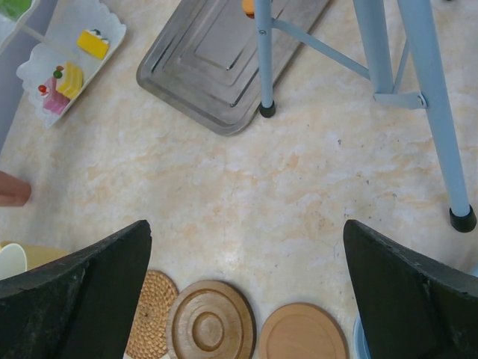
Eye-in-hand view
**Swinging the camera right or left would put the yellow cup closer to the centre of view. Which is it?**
Left.

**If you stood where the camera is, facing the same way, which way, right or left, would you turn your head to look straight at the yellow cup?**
Left.

